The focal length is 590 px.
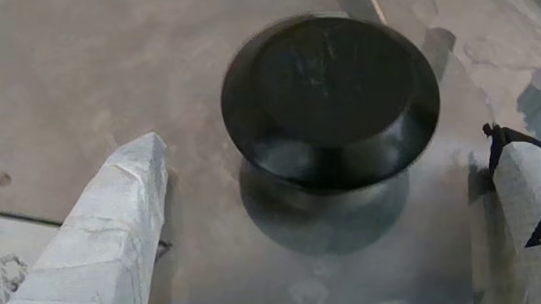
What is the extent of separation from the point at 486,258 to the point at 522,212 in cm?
2.0

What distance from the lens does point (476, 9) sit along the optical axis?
15.3cm

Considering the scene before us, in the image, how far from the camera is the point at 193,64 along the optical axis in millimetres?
150

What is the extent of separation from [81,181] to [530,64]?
0.110m

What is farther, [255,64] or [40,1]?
[40,1]

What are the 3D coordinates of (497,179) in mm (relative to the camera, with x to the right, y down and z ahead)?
(47, 6, 120)

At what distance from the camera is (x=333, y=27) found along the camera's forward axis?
0.122 meters

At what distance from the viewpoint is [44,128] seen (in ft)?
0.473

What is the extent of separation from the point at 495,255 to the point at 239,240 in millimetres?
53

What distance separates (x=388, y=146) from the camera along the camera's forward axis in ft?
0.360

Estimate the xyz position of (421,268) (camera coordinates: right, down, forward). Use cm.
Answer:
(3.1, 2.4, 11.9)

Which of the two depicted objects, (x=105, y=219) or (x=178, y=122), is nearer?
(x=105, y=219)

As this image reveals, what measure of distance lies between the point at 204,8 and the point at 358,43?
56 mm

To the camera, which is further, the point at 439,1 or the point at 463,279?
the point at 439,1

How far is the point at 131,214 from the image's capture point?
0.314ft

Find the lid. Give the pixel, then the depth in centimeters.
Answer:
(78, 27), 16.0 centimeters

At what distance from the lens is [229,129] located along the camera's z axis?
0.388ft

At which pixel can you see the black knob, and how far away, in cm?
[330,84], 11.5 cm

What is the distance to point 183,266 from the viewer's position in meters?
0.123
